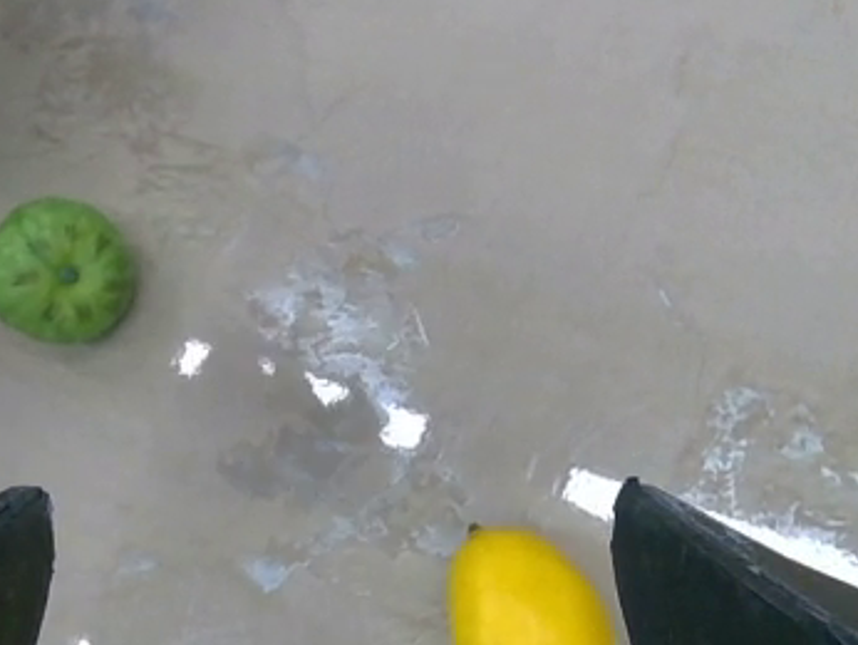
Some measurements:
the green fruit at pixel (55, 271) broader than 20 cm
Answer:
No
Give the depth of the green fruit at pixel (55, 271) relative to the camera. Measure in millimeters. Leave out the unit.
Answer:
473
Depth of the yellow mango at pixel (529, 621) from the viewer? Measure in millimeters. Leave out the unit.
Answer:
376
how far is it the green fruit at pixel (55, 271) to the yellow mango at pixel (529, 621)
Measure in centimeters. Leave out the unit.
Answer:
27.4
